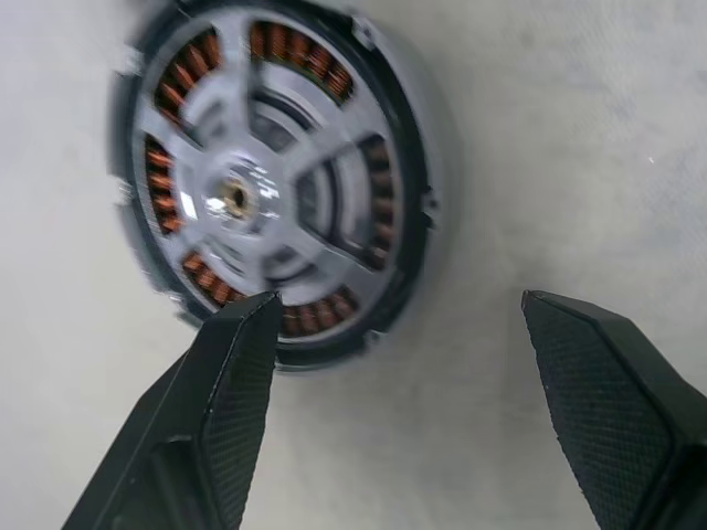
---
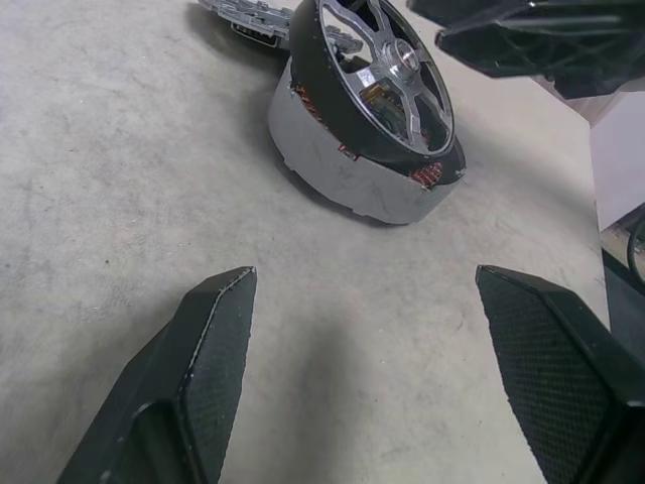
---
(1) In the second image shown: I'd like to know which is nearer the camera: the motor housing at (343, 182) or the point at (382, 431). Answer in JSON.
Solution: {"value": "point at (382, 431)"}
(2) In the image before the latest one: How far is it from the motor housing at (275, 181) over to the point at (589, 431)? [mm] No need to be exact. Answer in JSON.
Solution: {"value_mm": 79}
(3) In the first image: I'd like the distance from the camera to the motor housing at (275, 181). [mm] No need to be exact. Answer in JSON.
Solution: {"value_mm": 97}
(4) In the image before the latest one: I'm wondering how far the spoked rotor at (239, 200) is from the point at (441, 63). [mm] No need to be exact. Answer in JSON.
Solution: {"value_mm": 55}
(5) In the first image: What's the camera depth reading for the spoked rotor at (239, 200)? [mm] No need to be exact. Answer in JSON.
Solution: {"value_mm": 103}
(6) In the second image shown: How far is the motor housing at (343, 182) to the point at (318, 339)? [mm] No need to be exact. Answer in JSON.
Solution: {"value_mm": 53}
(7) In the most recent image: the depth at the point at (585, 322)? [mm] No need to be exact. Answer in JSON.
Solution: {"value_mm": 66}
